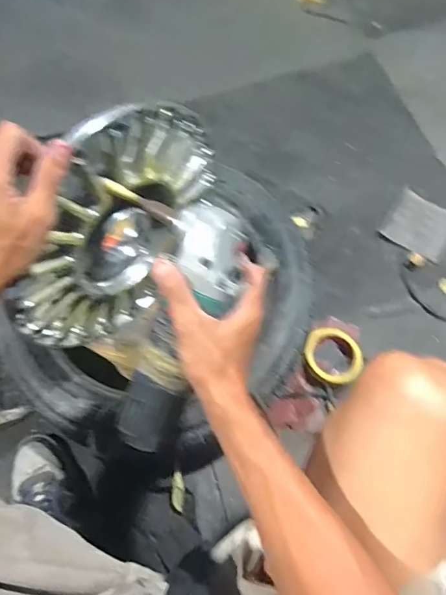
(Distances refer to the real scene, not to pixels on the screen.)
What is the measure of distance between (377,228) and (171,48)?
99.9 cm

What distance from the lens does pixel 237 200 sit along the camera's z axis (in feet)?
2.480

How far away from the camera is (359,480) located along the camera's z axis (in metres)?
0.374

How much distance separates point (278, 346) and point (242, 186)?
11.38 inches

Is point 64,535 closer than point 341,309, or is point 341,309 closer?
point 64,535

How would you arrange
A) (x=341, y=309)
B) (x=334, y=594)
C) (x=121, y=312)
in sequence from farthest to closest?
1. (x=341, y=309)
2. (x=121, y=312)
3. (x=334, y=594)

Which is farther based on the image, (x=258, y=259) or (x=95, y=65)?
(x=95, y=65)

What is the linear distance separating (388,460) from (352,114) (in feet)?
2.645

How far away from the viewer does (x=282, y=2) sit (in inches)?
59.21

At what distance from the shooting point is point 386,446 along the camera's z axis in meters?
0.375

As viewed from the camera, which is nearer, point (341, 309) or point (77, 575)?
point (77, 575)

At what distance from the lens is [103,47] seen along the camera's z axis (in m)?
1.322

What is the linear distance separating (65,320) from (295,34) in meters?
1.406

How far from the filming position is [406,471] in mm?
362

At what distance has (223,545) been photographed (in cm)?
53.1

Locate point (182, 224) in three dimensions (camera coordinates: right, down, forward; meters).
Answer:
(-0.037, -0.065, 0.405)

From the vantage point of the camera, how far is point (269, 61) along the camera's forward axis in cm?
156.6

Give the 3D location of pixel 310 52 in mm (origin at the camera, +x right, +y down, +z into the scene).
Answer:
(295, -823, 1521)

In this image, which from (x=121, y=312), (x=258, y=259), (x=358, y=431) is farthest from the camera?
(x=258, y=259)

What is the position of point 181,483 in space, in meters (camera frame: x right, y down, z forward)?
(-0.066, 0.294, 0.716)

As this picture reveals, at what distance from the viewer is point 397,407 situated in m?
0.382

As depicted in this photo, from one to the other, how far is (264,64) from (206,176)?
3.910 ft

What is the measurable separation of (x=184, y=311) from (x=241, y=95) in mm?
724
